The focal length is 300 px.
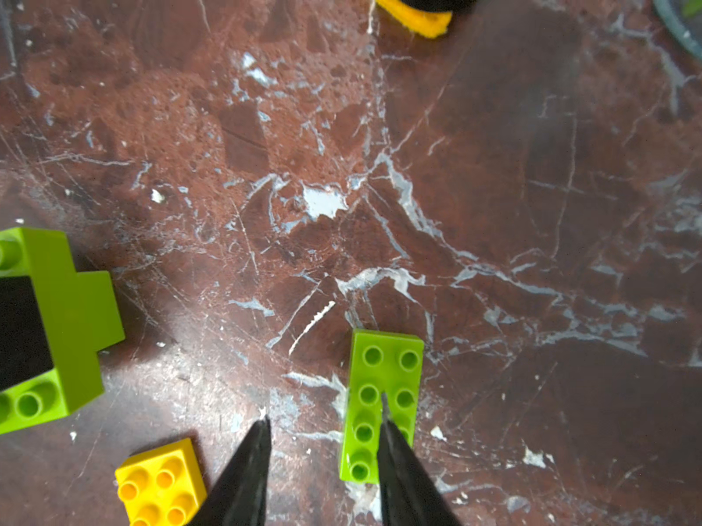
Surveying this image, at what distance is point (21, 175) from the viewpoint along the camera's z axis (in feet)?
0.405

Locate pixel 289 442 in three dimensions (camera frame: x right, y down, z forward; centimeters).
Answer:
(-3.1, 8.2, 14.2)

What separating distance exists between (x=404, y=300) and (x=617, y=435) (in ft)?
0.412

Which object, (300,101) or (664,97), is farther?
(664,97)

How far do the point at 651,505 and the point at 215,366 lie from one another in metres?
0.228

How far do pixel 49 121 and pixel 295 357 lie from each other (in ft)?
0.509

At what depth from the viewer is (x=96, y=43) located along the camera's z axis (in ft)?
0.415

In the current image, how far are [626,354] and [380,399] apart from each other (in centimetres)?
12.7

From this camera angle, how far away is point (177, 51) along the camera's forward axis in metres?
0.131

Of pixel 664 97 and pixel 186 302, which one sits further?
pixel 664 97

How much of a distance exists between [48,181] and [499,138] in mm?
215

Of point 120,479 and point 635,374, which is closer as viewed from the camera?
point 120,479

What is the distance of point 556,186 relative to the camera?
0.506 ft

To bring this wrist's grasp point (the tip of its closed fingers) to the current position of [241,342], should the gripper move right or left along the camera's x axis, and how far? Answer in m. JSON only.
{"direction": "left", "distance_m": 0.044}

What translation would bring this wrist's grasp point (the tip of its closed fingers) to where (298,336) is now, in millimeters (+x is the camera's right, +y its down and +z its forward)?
(-17, -18, 46)

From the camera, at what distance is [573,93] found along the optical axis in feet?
0.505

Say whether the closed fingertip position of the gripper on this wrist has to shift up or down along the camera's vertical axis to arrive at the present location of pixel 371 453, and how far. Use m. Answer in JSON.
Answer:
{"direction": "down", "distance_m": 0.029}

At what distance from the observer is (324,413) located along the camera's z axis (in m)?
0.144

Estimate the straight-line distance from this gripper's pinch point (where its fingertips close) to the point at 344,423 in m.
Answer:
0.055

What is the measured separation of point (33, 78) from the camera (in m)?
0.123

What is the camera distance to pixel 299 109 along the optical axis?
13.8cm

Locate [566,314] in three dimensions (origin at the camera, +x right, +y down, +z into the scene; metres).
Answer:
(0.105, 0.024, 0.156)

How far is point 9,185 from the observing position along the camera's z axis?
0.403ft

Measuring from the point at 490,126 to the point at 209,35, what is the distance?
0.457 ft

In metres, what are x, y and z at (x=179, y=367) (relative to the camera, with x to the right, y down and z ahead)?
(-0.083, 0.047, 0.134)
